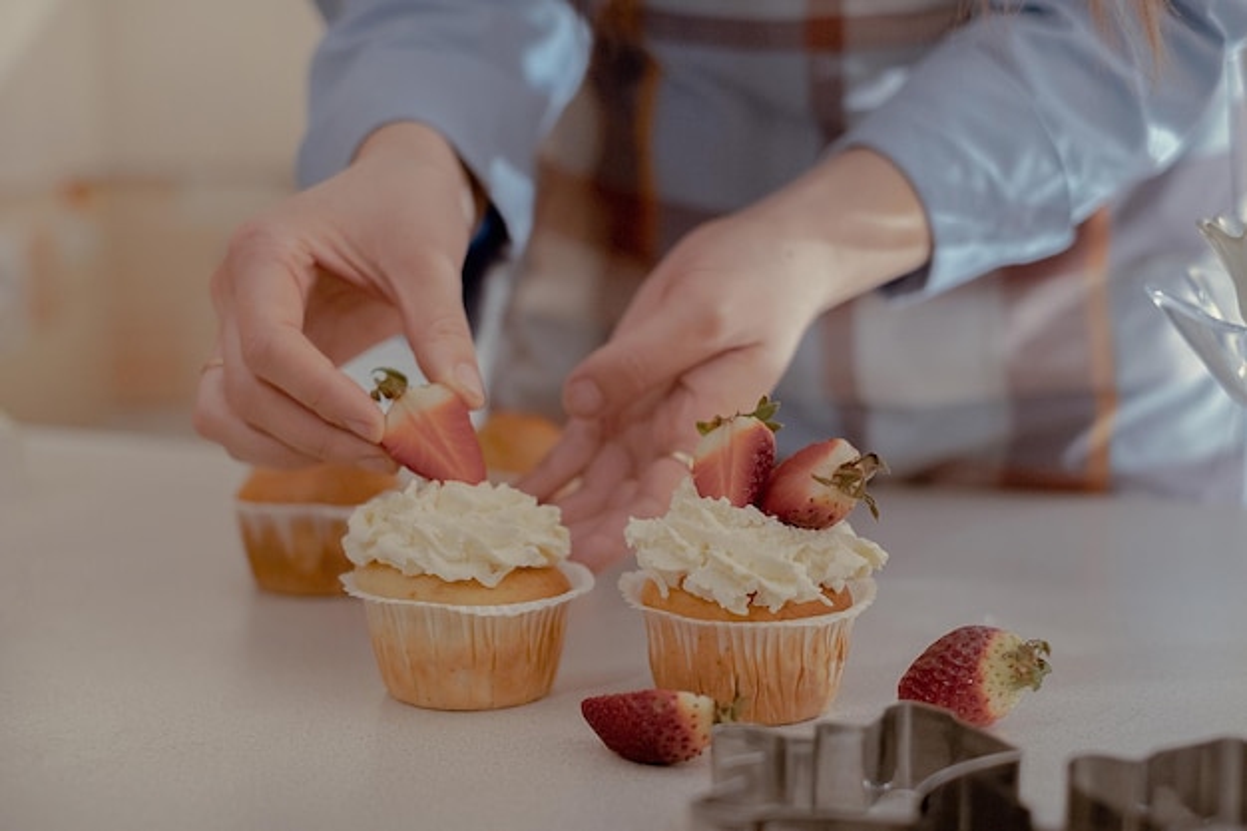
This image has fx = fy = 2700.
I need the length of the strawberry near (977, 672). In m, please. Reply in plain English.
Physically, the strawberry near (977, 672) is about 0.042 m in length.
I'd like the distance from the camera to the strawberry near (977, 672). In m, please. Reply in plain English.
The distance between the lens and the strawberry near (977, 672) is 0.739 m.
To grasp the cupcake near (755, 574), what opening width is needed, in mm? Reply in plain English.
Side to side, the width of the cupcake near (755, 574) is about 69 mm.
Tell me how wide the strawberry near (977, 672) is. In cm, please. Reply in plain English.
A grasp on the strawberry near (977, 672) requires a jaw opening of about 2.7 cm.
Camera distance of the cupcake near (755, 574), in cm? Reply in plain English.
The distance between the lens and the cupcake near (755, 574) is 75.1 cm.
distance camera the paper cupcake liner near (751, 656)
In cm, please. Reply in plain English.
The distance between the lens and the paper cupcake liner near (751, 656) is 75.7 cm.
